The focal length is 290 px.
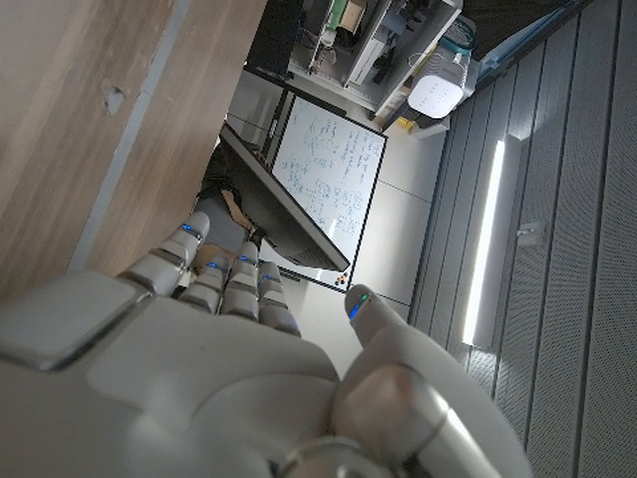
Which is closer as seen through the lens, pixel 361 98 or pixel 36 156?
pixel 36 156

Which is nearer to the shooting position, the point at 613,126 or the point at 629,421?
the point at 629,421

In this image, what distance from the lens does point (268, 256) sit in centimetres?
199.8

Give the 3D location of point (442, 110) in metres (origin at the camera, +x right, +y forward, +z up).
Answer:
(0.847, 2.113, 0.815)

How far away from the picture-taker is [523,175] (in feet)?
6.226

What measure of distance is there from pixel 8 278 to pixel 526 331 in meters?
1.915

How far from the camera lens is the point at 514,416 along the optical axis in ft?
4.854

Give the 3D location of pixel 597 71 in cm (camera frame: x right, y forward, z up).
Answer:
(146.9, 168.0, 81.9)

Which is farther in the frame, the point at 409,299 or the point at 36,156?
the point at 409,299

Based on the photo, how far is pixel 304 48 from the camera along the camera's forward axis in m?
2.332

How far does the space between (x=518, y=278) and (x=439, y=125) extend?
1.443 metres

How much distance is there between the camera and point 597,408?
3.949ft

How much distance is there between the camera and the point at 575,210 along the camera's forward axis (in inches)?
60.75

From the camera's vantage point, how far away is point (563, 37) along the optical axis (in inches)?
77.71

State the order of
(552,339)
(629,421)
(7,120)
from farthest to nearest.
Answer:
1. (552,339)
2. (629,421)
3. (7,120)

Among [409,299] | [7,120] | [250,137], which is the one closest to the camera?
[7,120]

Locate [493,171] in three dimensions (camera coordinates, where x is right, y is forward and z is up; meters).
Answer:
(1.088, 1.938, 0.387)

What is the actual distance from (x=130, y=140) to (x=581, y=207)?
6.321 ft

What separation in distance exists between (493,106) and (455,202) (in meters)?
0.717

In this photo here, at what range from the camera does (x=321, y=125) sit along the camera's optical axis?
2.233 m

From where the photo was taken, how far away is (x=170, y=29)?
0.696 ft

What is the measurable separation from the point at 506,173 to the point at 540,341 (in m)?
0.953

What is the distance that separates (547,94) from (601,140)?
0.546 metres
